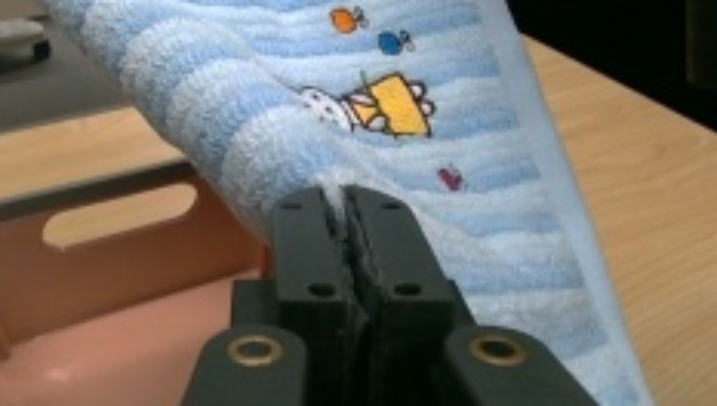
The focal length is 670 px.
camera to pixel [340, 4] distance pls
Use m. 0.200
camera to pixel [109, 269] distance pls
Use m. 0.351
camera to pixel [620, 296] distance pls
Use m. 0.436
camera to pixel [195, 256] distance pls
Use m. 0.378
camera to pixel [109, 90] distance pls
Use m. 1.721
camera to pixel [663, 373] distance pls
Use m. 0.390
